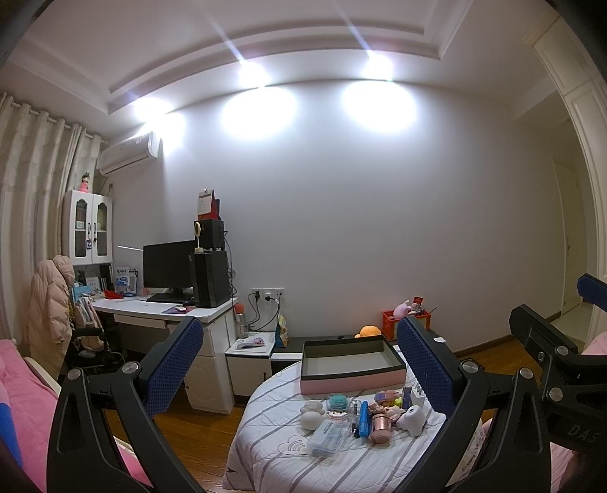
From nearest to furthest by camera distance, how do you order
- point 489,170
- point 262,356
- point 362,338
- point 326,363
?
point 326,363, point 362,338, point 262,356, point 489,170

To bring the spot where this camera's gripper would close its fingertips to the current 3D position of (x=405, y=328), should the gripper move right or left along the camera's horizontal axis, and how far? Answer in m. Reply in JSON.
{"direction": "right", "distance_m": 0.051}

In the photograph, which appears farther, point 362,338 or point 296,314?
point 296,314

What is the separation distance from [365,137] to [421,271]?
1142 mm

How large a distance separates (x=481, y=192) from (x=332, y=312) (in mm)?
1707

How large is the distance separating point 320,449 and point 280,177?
1685 millimetres

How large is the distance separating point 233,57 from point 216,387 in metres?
2.33

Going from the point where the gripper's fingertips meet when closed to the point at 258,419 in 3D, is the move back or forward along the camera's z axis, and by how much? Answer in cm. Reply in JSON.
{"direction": "forward", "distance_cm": 28.2}

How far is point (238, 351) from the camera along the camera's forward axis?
4.516 feet

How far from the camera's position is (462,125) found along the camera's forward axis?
1.57 m

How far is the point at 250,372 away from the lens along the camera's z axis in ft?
4.40

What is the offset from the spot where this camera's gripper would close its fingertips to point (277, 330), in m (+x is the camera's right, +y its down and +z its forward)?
(-0.139, 0.509, 1.386)

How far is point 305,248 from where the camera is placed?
66.82 inches

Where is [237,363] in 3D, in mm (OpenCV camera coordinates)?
(-390, 737, 1350)

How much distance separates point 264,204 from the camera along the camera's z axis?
5.652ft

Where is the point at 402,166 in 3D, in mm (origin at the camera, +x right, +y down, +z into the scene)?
(826, -659, 1637)

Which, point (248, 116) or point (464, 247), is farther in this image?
point (248, 116)

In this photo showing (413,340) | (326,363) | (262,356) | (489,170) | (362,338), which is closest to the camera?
(413,340)

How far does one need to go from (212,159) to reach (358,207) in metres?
1.24

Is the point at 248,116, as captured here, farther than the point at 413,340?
Yes

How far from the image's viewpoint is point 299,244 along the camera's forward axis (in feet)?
5.58

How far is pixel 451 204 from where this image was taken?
63.12 inches

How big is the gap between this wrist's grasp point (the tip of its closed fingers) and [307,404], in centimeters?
40.8

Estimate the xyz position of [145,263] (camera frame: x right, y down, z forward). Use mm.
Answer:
(-1262, 113, 1645)

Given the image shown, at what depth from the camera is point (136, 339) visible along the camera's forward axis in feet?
6.29

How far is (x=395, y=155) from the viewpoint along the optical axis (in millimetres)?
1640

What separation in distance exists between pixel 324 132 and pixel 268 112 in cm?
51.3
